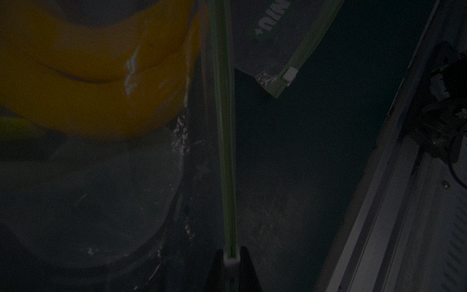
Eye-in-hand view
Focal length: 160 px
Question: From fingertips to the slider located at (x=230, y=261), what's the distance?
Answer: 1.4 centimetres.

